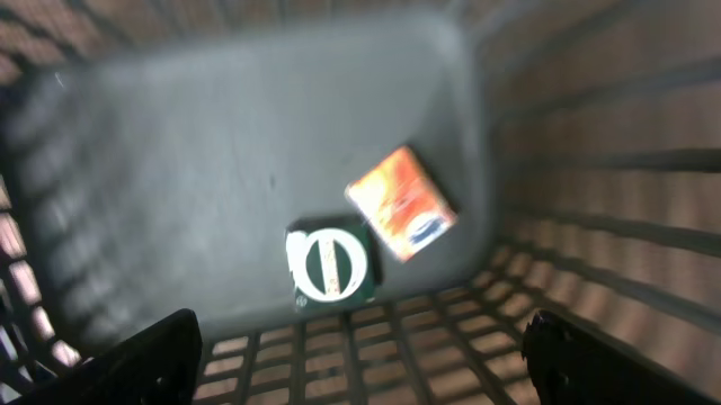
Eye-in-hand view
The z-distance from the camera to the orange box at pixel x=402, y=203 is 0.296 metres.
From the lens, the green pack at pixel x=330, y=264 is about 0.289 metres away.
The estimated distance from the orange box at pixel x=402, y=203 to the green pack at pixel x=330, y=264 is 0.076 metres.
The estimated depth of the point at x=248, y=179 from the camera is 0.292 metres.
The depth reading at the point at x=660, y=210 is 0.162 metres.
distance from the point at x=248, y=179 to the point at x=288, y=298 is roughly 0.104 metres
